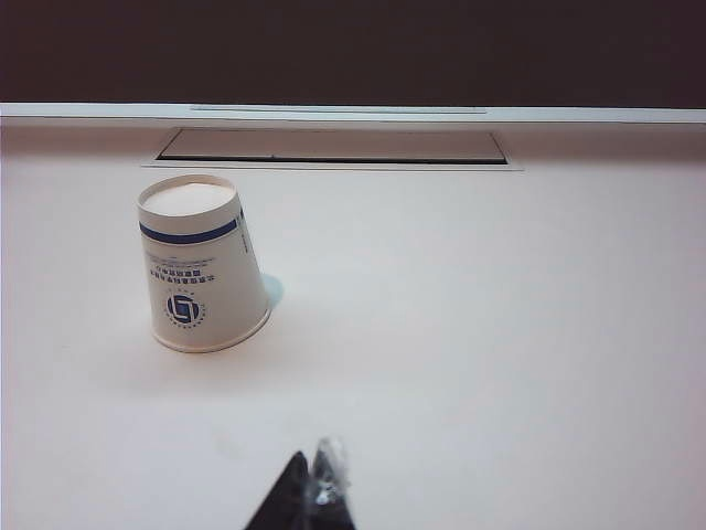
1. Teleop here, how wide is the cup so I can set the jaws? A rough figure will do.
about 6 cm
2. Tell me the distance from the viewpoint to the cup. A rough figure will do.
about 29 cm
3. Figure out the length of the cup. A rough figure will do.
about 11 cm
